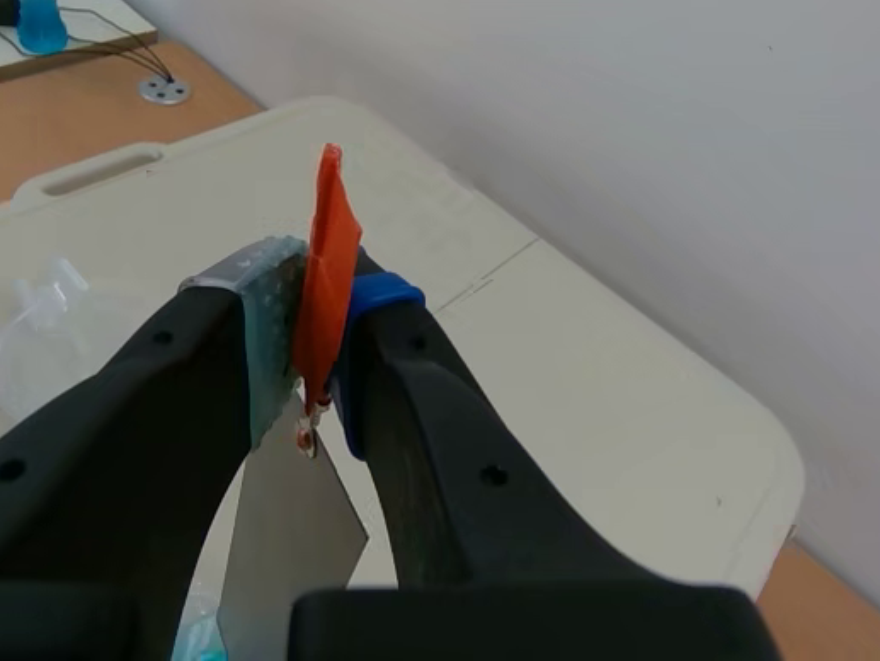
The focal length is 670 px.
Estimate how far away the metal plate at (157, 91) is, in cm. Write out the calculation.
True size ~ 7.8 cm
Edges: (138, 85), (188, 96)
Size in the image = sqrt((188 - 138)**2 + (96 - 85)**2) = 51 px
Distance from the camera = focal length * true size / size in the image = 670 * 7.8 / 51 = 102.5 cm
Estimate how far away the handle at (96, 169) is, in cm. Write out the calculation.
True size ~ 13.4 cm
Edges: (13, 199), (165, 146)
Size in the image = sqrt((165 - 13)**2 + (199 - 146)**2) = 161 px
Distance from the camera = focal length * true size / size in the image = 670 * 13.4 / 161 = 55.8 cm
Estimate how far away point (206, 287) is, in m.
0.104
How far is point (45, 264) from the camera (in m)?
0.478
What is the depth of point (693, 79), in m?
0.597
